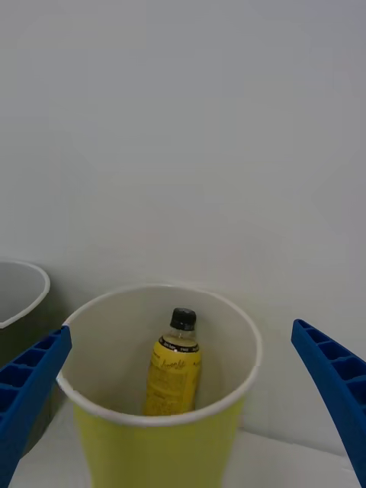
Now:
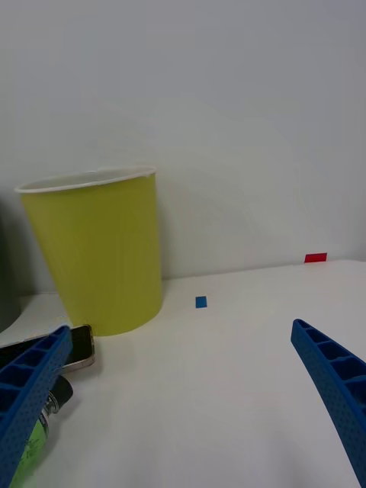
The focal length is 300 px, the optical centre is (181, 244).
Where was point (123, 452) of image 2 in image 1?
out of view
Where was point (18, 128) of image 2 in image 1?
[86, 213]
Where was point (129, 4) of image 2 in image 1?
[275, 80]
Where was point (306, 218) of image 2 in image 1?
out of view
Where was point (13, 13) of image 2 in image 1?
[107, 76]
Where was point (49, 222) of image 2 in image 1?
[84, 423]
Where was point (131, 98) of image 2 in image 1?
[242, 209]
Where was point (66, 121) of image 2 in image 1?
[146, 218]
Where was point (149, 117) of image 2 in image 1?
[262, 239]
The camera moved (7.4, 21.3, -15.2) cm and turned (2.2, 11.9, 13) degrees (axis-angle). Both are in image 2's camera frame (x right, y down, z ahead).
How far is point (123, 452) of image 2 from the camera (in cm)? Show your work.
Same point in image 1: out of view, so can't triangulate
Estimated depth ≈ 27.3 cm
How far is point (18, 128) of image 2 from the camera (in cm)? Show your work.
Same point in image 1: (86, 213)
Lens distortion: small
Without the rotation = (86, 213) rotated by (-2.2, -11.9, -13) degrees = (8, 254)
Shift in y = 254 - 128 = 126 px
Pixels from centre = 254 - 244 = 10 px
Depth = (focal length * move down - pixels from centre * move ahead) / shift = (300 * 21.3 - 10 * (-15.2)) / 126 = (6390 - (-152)) / 126 = 6542 / 126 = 51.9 cm
